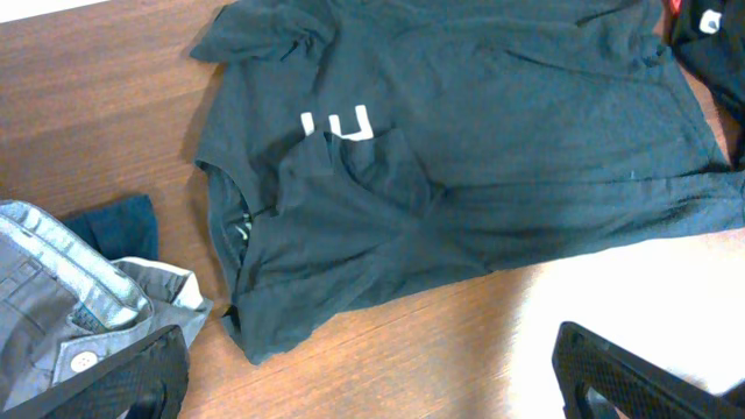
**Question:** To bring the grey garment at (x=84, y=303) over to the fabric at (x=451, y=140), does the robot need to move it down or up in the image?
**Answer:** up

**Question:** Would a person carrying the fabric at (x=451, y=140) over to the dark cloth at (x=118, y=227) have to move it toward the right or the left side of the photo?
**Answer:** left

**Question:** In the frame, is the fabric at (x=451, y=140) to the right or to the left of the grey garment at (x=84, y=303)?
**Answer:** right

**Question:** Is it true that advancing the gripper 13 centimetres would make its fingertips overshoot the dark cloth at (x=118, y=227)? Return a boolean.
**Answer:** false

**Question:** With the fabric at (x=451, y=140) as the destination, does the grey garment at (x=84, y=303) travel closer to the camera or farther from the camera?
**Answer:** farther

